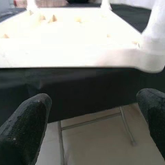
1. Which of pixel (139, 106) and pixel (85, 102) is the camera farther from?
pixel (85, 102)
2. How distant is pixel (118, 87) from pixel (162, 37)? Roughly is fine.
119 mm
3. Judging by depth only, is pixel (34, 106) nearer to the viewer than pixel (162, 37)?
yes
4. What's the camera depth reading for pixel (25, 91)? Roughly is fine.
233 mm
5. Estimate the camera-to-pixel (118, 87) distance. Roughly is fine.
276 mm
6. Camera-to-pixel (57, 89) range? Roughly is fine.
245 mm
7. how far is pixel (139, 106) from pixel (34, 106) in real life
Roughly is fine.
69 mm
